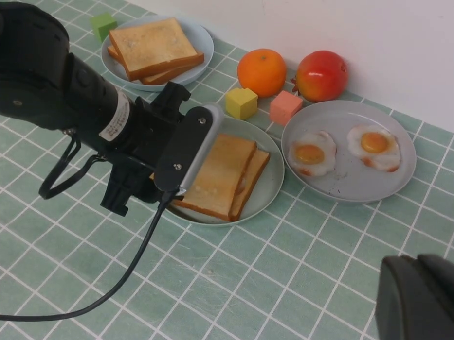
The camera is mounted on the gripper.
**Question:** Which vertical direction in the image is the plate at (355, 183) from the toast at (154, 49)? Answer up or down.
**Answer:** down

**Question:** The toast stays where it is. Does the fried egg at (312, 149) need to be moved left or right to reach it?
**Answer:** left

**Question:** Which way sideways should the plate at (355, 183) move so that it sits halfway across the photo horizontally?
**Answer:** left

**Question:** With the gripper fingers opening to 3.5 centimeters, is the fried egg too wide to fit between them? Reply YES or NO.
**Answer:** YES

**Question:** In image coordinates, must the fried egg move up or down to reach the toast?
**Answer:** up

